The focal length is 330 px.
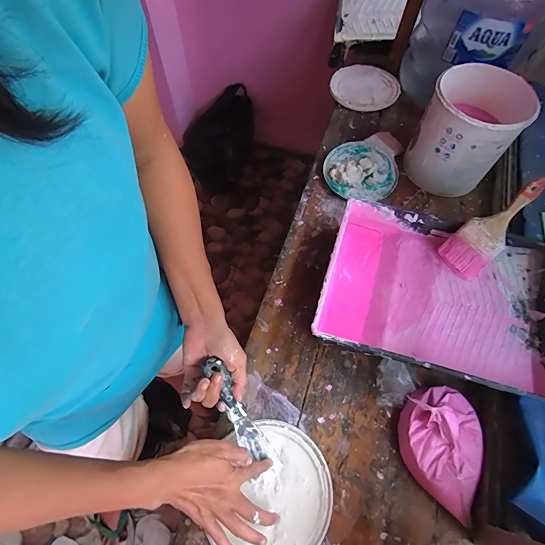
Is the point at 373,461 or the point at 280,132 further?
the point at 280,132

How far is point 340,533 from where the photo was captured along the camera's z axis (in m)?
0.454

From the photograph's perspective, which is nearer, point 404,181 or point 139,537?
point 404,181

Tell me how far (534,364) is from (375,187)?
1.383ft

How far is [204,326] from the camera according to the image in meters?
0.410

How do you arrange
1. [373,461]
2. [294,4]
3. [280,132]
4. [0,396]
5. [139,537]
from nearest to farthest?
[0,396]
[373,461]
[139,537]
[294,4]
[280,132]

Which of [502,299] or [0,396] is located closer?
[0,396]

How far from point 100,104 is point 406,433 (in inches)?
20.84

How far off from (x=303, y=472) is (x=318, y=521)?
6.1 cm

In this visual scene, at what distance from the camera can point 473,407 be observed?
1.657 ft

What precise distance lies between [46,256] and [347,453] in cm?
47.8

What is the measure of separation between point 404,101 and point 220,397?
84.8 cm

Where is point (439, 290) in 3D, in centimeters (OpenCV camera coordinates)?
(28.7, 3.0, 57.5)

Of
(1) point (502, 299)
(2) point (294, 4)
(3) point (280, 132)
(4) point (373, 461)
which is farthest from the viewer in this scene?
(3) point (280, 132)

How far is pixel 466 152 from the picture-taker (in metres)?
0.623

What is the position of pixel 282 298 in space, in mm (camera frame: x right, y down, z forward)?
(19, 47, 608)

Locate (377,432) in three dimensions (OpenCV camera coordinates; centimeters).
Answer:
(16.1, 24.6, 51.2)

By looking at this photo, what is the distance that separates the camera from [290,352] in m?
0.563

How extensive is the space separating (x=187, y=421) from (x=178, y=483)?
31.20 inches

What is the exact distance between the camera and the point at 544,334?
50.7cm

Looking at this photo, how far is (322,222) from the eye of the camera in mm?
688

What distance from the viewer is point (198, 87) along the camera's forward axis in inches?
60.10

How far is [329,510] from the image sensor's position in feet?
1.503
